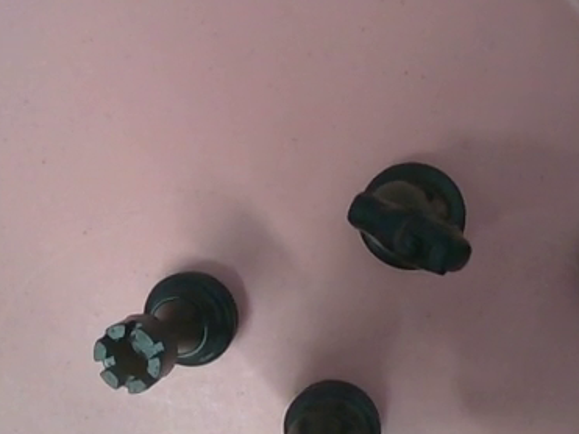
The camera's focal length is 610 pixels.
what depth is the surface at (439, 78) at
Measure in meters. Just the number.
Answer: 0.102
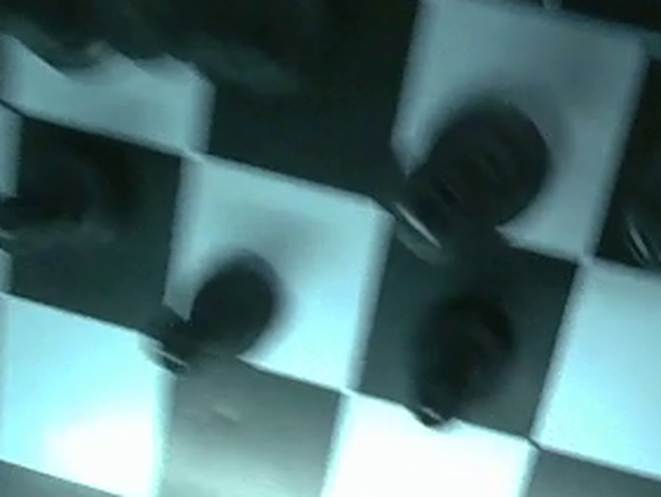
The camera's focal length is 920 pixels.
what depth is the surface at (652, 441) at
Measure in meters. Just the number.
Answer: 0.137
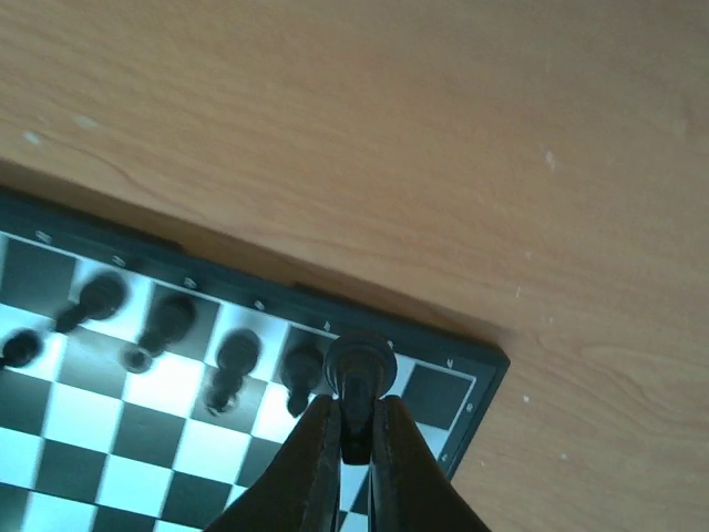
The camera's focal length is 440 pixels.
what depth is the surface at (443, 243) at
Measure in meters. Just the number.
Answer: 0.211
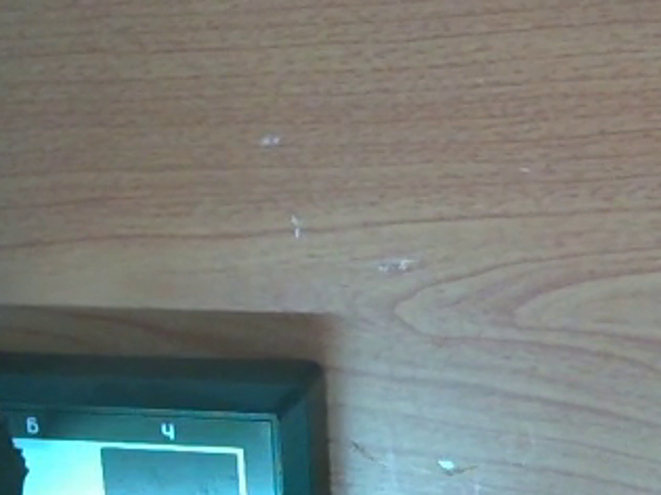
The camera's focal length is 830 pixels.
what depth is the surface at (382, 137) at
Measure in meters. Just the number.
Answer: 0.174
